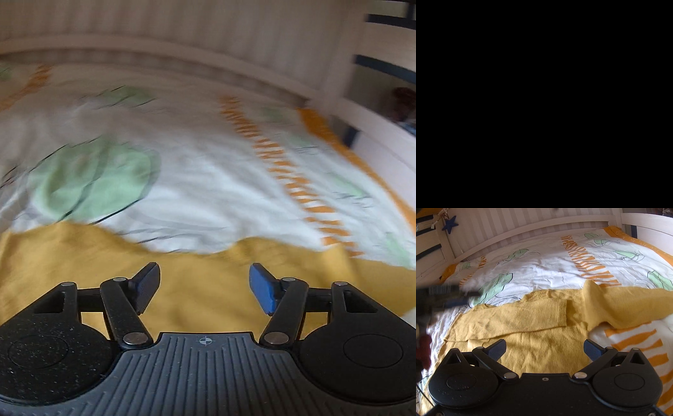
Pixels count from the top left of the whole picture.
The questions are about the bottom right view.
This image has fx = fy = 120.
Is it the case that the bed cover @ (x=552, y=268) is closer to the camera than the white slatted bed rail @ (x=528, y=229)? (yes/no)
Yes
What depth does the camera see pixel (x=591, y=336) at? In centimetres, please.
18.2cm
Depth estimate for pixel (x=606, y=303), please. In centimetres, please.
21.3cm
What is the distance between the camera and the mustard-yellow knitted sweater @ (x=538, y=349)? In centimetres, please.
18.7cm
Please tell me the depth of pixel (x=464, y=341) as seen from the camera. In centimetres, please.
25.7cm
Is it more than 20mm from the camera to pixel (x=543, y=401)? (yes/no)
Yes
